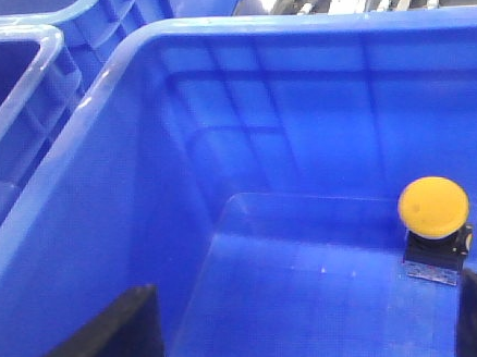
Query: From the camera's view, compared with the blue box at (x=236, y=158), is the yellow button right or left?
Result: Right
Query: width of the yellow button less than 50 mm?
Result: Yes
